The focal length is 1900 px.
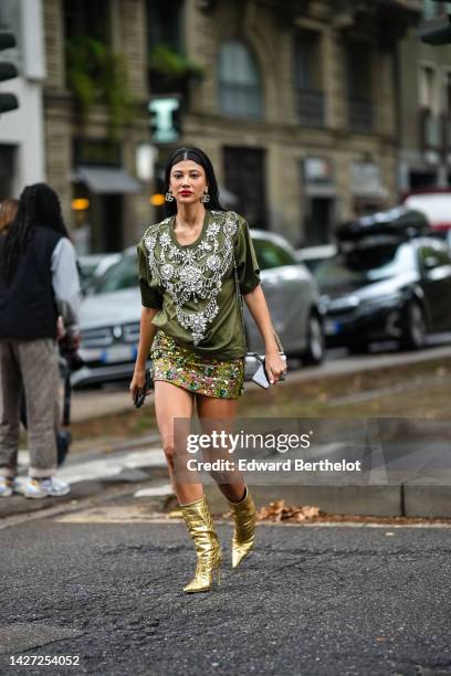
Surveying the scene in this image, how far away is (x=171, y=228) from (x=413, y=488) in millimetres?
2722

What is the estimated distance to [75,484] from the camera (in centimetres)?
1163

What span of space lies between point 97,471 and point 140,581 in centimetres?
451

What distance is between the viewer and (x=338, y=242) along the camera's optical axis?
27.8 metres

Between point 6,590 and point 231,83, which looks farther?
point 231,83

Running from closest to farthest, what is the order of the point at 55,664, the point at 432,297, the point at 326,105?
the point at 55,664 → the point at 432,297 → the point at 326,105

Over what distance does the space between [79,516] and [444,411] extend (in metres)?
5.15

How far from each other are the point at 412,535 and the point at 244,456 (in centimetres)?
170

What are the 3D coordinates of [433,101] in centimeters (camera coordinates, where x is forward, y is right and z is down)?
(5804, 638, -726)

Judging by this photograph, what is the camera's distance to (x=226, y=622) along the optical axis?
6.78m

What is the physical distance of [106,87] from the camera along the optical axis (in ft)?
126

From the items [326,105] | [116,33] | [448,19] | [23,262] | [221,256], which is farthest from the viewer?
[326,105]

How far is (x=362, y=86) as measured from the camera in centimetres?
5329

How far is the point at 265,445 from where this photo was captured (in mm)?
7537

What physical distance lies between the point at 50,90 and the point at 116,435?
22289 millimetres

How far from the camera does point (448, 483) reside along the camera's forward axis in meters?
9.52

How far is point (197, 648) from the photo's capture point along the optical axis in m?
6.32

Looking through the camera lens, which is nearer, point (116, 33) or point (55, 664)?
point (55, 664)

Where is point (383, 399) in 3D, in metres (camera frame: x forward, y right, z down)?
(16.76, 1.39, 0.54)

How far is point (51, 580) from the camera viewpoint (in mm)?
8010

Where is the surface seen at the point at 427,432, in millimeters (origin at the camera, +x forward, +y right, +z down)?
(9902, 1054, 494)

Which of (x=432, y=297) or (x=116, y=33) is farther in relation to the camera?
(x=116, y=33)

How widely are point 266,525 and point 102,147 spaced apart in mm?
29711
